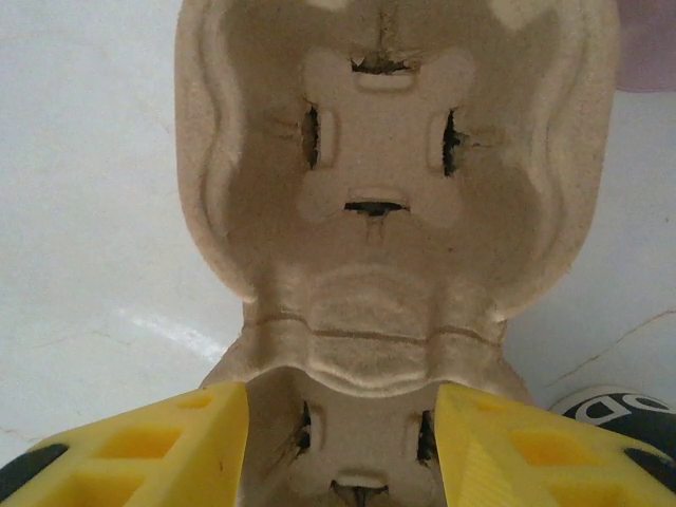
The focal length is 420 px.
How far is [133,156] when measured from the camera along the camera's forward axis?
0.194 meters

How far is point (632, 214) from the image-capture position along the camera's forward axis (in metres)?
0.179

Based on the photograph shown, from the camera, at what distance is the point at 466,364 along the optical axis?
110 mm

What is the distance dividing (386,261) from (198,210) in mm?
51

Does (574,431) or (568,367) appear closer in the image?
(574,431)

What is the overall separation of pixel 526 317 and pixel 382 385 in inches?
4.29

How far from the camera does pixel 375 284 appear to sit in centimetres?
10.8

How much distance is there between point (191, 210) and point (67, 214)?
0.131 meters

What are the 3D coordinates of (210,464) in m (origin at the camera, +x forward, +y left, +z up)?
(0.070, 0.021, -0.036)

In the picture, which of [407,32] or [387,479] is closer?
[407,32]

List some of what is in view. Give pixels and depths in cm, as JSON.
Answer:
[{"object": "pulp cup carrier", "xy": [386, 158], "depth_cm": 13.0}]

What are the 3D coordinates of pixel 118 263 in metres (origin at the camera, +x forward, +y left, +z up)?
(0.202, 0.106, -0.005)

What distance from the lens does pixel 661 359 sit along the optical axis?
186 millimetres

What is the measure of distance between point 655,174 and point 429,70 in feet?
0.395

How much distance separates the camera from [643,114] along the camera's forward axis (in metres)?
0.173

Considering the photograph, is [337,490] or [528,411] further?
[337,490]

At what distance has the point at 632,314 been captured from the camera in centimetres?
18.5

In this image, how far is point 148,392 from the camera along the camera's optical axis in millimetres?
211
